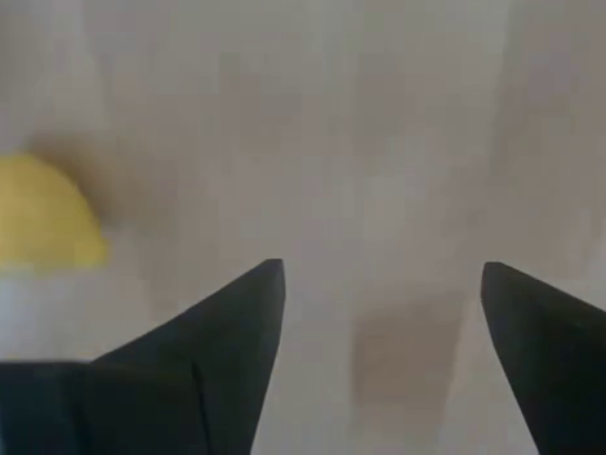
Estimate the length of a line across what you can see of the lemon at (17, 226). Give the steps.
Actual span ≈ 3.6 cm
Opposite edges: (15, 155), (19, 271)
Apparent span = √((19 − 15)² + (271 − 155)²) = 116 px
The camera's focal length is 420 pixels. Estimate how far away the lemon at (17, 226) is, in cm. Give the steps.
Depth = focal length × actual span ÷ apparent span = 420 × 3.6 ÷ 116 = 13.0 cm
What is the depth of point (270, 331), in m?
0.094
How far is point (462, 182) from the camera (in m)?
0.140
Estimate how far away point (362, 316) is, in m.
0.166
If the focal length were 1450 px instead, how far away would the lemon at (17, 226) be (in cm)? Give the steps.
Depth = focal length × actual span ÷ apparent span = 1450 × 3.6 ÷ 116 = 45.0 cm
